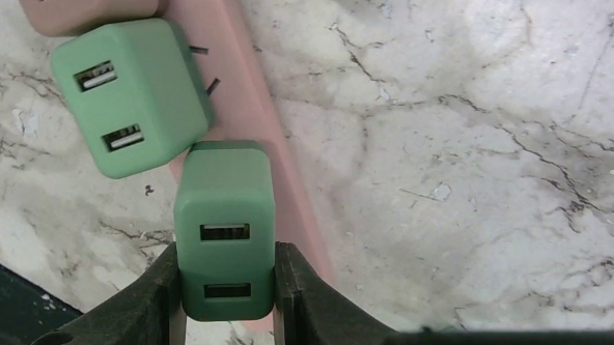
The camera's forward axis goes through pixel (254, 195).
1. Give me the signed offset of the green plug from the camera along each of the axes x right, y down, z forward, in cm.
(-0.7, 0.3, 11.1)
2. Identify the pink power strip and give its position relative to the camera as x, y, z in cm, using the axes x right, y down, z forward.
(0.1, -2.7, 16.3)
